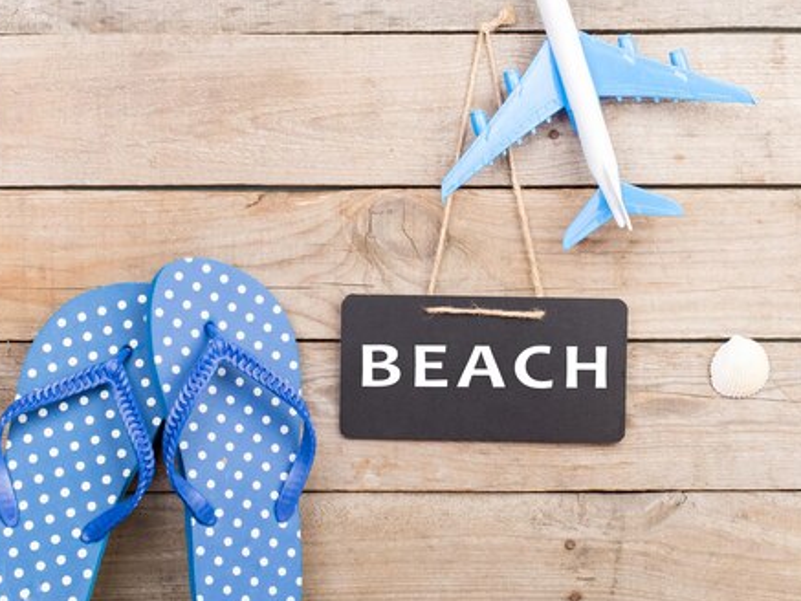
1. How far is the toy airplane at (580, 96) from where the picture was taken? (in m) Tell me briefly.
It's 1.28 m away.
2. How far is the hanging twine string at (514, 173) from where the picture was taken? (in m) Tell me briefly.
It's 1.31 m away.
3. How far is the blue polka dot flip flop at (233, 442) from where the picture was taken? (in m) Tell me briefly.
It's 1.28 m away.
4. How far is the pair of flip flops at (105, 457) from where the picture was taken? (in m) Tell me briefly.
It's 1.27 m away.
5. Length of the hanging twine string at (514, 173) (longest side)? (in m) Tell me briefly.
It's about 0.19 m long.
